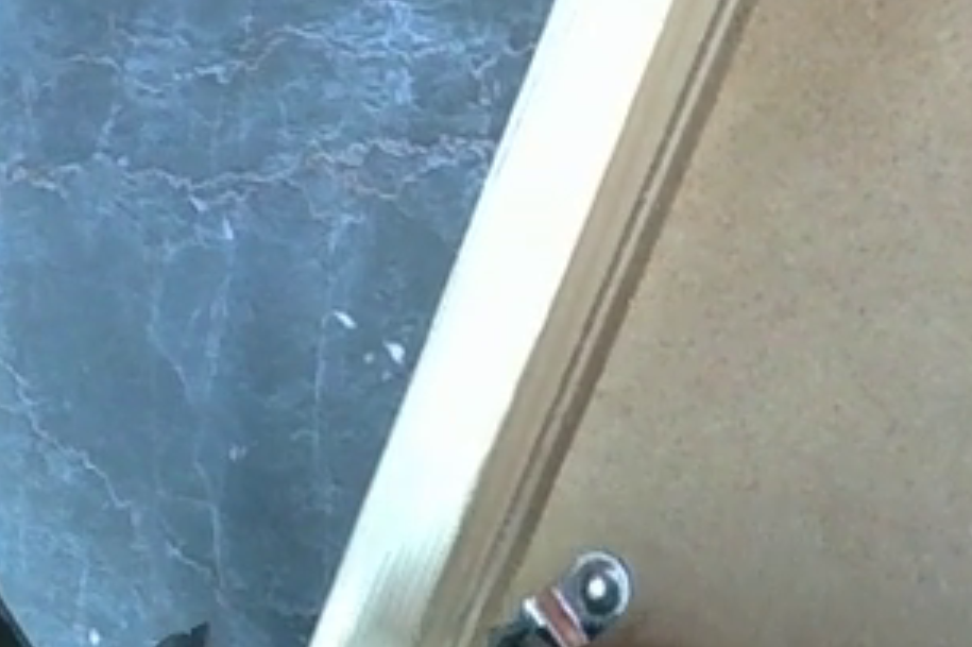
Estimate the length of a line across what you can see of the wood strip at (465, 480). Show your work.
Physical size ~ 1.8 cm
Opposite edges: (385, 449), (536, 509)
Size in pixels = sqrt((536 - 385)**2 + (509 - 449)**2) = 162 px
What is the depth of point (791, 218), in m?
0.132
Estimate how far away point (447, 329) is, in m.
0.151
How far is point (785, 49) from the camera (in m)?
0.132
